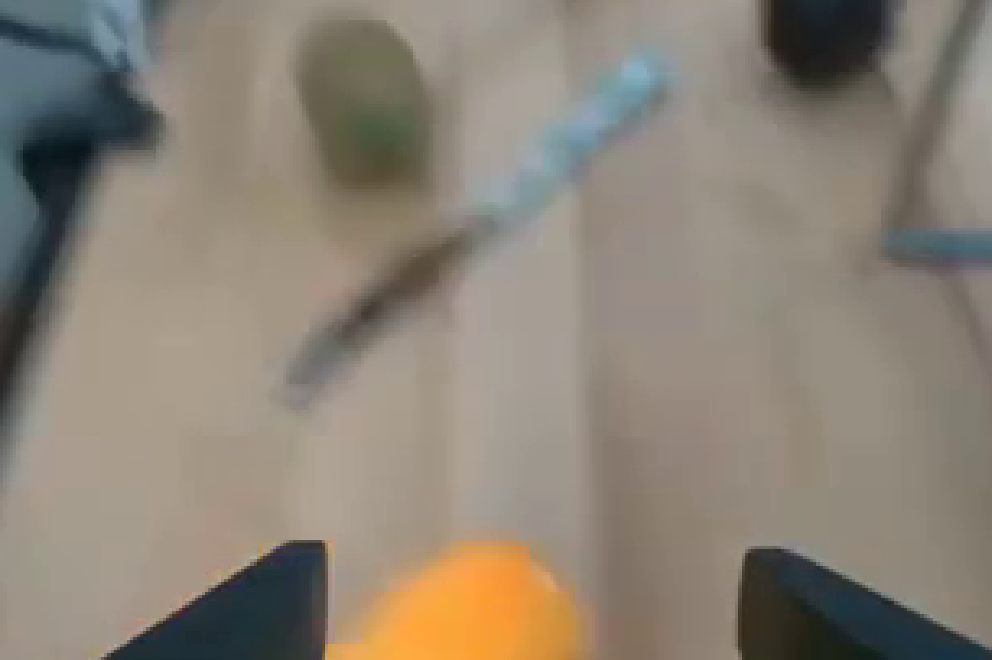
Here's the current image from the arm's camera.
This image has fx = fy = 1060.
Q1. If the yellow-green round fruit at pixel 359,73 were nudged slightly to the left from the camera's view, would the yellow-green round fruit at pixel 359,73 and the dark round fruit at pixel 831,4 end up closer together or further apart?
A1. further apart

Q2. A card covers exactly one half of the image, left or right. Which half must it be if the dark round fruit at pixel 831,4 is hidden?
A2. right

